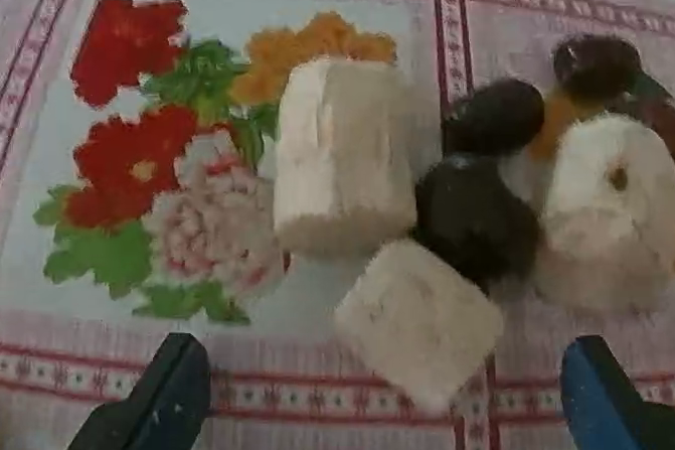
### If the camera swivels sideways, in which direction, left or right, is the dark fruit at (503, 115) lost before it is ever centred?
left

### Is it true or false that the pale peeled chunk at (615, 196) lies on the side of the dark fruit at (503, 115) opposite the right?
false

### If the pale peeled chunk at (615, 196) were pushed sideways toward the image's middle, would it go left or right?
left

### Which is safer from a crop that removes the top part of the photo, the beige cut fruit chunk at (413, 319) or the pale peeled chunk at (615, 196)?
the beige cut fruit chunk

